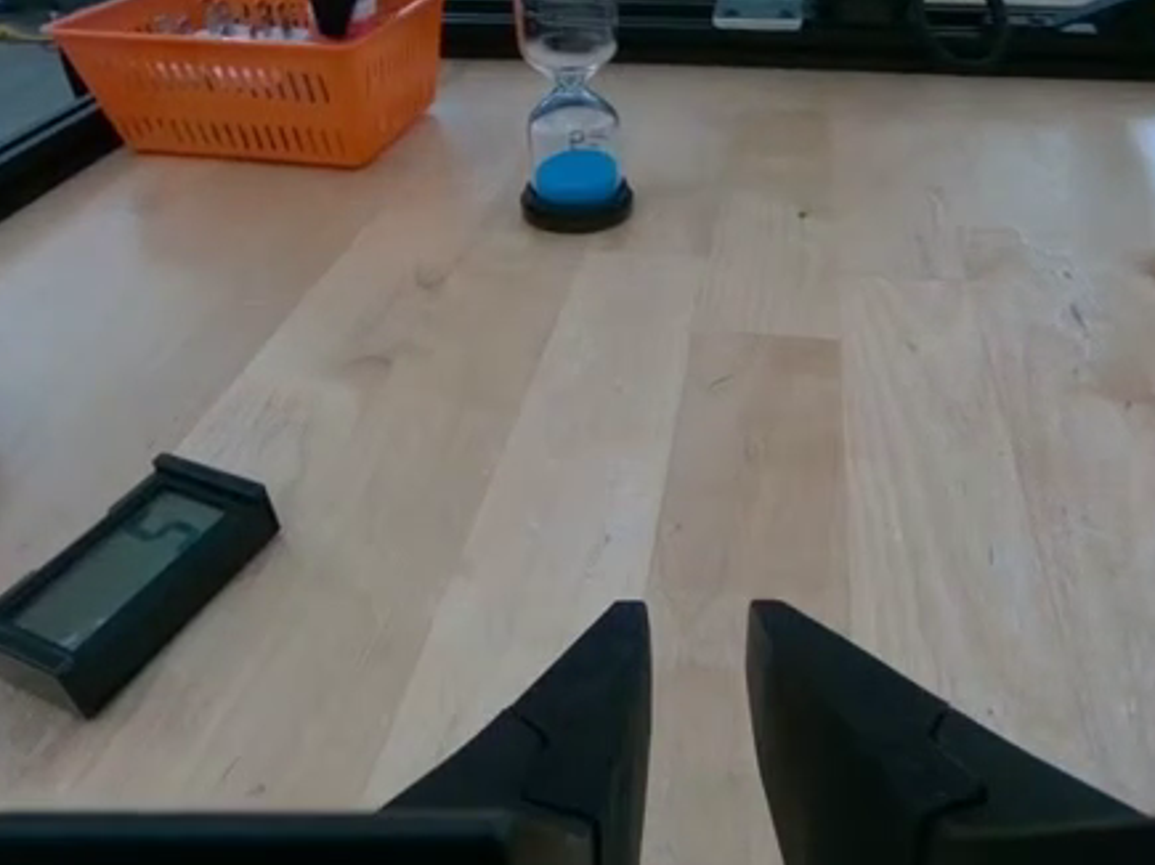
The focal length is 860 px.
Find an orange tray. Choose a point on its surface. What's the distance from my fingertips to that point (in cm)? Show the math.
Where the fingertips would meet: at (692, 628), depth ≈ 11.0 cm
Orange tray: at (306, 102), depth ≈ 37.1 cm
Ahead = object depth - fingertip depth = 37.1 - 11.0 = 26.1 cm
Right of the fingertips ≈ -14.3 cm
Down from the fingertips ≈ -18.2 cm
Distance = √(ahead² + right² + down²) = √(26.1² + (-14.3)² + (-18.2)²) = 34.9 cm
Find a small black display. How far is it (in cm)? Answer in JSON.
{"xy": [78, 627], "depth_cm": 18.0}
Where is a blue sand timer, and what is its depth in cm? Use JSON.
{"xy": [580, 200], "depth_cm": 33.9}
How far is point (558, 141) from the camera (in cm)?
33.7
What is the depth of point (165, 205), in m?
0.367
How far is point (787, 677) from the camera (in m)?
0.087
